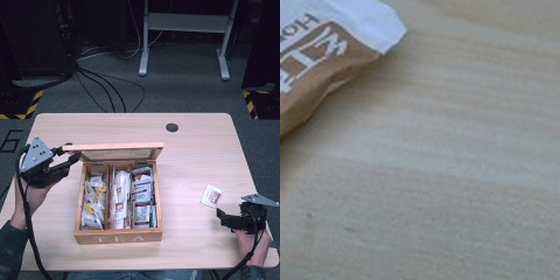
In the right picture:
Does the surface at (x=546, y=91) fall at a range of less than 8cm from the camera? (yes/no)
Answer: No
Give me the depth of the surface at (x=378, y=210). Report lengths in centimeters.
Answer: The depth is 11.9cm.
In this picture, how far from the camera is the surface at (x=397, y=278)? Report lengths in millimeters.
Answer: About 110mm from the camera.
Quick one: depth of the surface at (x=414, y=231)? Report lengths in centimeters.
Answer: The camera is 11.6cm from the surface at (x=414, y=231).
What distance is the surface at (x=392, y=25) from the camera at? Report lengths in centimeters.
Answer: That's 13.5cm.
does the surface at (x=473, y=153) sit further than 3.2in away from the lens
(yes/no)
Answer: Yes
